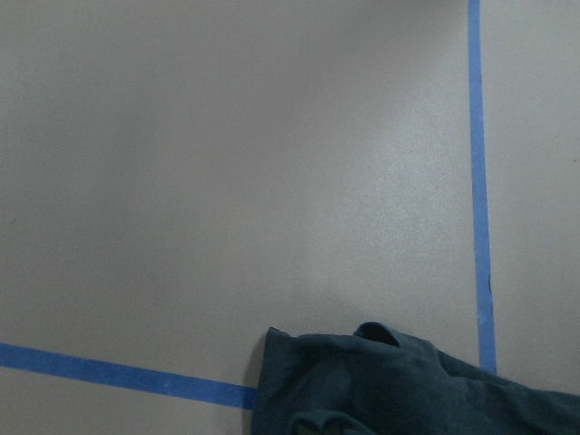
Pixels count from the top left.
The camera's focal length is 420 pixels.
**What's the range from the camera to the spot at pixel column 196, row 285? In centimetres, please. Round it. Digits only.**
22

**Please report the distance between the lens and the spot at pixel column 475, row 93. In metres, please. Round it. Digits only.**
0.31

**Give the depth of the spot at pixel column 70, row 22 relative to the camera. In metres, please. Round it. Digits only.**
0.28

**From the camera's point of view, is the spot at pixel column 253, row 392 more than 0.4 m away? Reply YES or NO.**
NO.

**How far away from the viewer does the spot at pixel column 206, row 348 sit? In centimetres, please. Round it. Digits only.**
21

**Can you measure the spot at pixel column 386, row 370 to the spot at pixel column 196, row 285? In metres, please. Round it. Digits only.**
0.11

